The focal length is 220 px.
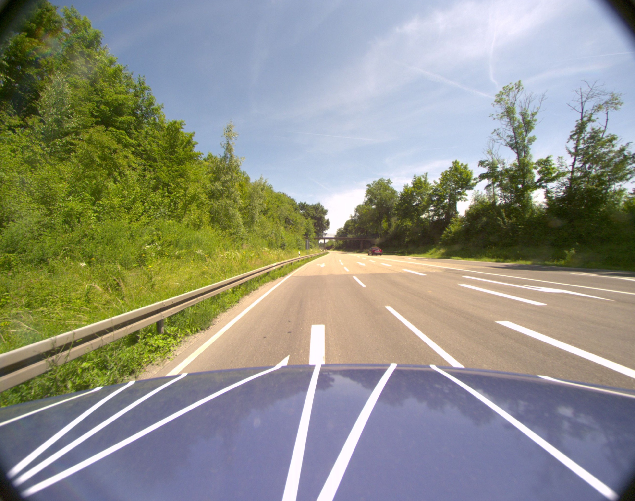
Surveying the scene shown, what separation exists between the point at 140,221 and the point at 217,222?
11.8 meters

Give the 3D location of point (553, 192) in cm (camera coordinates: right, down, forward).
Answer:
(2070, -538, 1971)

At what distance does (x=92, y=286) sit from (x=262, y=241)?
75.0 ft

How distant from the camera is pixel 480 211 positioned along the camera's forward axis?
2783 cm

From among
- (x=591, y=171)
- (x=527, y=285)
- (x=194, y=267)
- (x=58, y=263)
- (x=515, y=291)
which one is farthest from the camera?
(x=591, y=171)

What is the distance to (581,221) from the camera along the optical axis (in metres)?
17.0

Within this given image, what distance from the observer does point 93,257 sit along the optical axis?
7.21 m

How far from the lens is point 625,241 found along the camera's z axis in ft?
47.8

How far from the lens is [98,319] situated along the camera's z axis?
504 centimetres

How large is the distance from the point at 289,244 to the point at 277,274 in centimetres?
3069

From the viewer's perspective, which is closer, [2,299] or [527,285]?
[2,299]

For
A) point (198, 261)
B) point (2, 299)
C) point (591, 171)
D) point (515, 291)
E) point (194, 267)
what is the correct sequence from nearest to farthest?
1. point (2, 299)
2. point (515, 291)
3. point (194, 267)
4. point (198, 261)
5. point (591, 171)

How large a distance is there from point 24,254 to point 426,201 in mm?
41177

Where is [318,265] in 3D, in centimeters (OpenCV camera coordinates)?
(0, 121, 2135)

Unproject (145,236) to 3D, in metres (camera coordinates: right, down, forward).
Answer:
(-7.42, -0.72, 9.55)

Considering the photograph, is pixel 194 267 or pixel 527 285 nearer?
pixel 527 285

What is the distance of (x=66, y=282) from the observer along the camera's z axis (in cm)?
588

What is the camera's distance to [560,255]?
17.4 meters

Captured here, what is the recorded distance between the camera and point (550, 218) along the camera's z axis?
63.7 ft

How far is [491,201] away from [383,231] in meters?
42.2

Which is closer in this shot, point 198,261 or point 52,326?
point 52,326

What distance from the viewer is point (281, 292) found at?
8564 mm

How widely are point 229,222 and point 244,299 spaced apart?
18.0m
